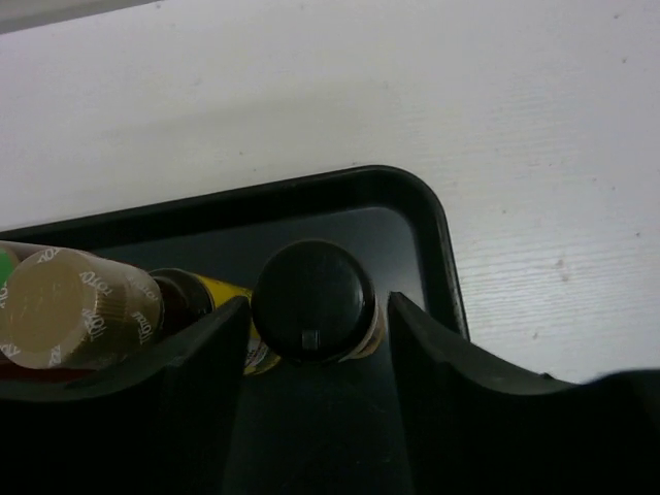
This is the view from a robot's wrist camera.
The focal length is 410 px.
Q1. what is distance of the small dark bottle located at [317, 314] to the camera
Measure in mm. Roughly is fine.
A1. around 129 mm

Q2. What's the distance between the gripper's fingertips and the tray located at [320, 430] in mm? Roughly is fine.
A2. around 104 mm

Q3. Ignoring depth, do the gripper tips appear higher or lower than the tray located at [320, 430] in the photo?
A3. higher

